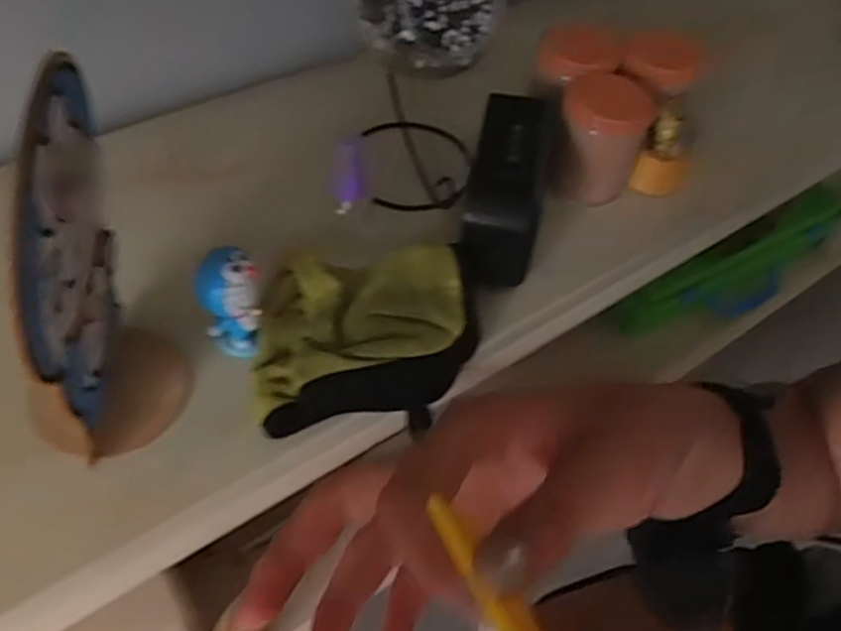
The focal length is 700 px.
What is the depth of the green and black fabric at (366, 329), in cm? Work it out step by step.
Endpoints: (258, 338), (480, 338)
Actual size ≈ 13.5 cm
Apparent size = 480 - 258 = 222 px
Depth = focal length * actual size / apparent size = 700 * 13.5 / 222 = 42.6 cm
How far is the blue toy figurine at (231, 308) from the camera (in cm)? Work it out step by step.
Endpoints: (228, 245), (235, 357)
Actual size ≈ 6.6 cm
Apparent size = sqrt((235 - 228)^2 + (357 - 245)^2) = 112 px
Depth = focal length * actual size / apparent size = 700 * 6.6 / 112 = 41.2 cm
